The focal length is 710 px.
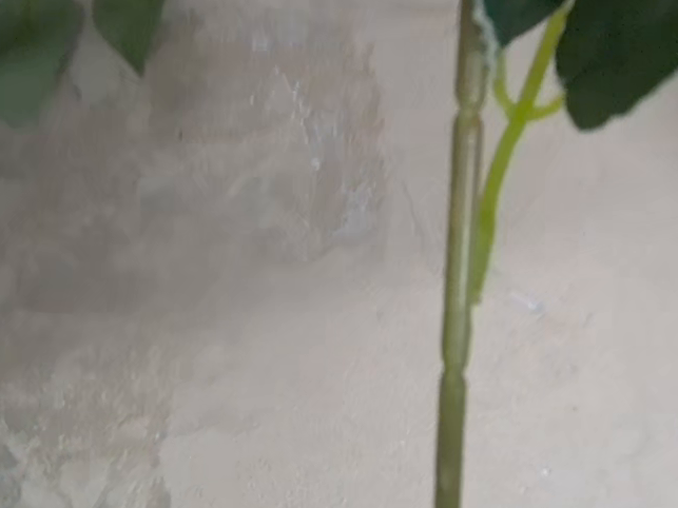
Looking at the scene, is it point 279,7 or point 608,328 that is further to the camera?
point 279,7

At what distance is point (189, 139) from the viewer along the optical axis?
0.753ft

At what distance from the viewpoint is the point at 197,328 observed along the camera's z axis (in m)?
0.22

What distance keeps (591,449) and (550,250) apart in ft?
0.19

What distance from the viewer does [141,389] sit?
225 millimetres

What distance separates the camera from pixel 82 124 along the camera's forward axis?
0.770 ft

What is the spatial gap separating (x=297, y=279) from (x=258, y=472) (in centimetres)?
5.4

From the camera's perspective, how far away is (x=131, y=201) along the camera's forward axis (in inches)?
9.08

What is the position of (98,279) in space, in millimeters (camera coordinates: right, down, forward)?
(-71, 7, 230)

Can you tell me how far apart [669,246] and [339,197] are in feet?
0.34

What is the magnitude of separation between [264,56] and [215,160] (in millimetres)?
35

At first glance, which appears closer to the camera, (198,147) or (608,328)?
(608,328)

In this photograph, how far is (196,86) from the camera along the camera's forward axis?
0.23m

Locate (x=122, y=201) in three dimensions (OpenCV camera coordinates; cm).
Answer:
(-6.5, -1.6, 23.1)

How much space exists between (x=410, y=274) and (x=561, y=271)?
0.05 m

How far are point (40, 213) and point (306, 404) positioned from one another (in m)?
0.10

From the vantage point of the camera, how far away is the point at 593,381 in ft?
0.68

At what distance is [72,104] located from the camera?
23.6 cm

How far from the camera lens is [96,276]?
0.23 m

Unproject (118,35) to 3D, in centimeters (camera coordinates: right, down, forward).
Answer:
(-6.4, -6.2, 22.2)
